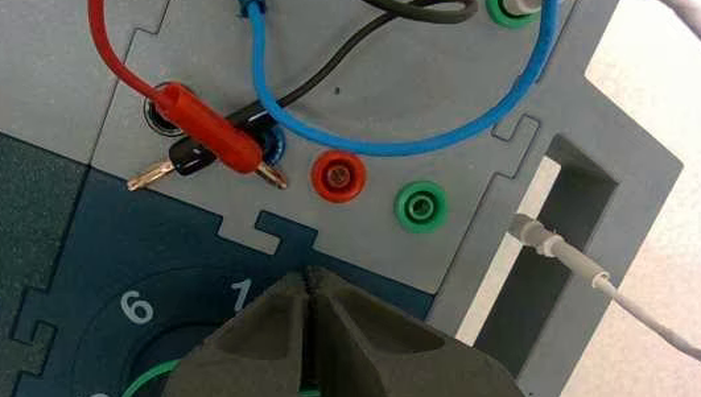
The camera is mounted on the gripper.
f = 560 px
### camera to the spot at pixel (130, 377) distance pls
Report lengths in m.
0.151 m

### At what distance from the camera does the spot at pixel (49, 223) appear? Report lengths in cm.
13.9 cm

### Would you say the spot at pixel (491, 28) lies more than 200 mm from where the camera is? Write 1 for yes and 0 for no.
0

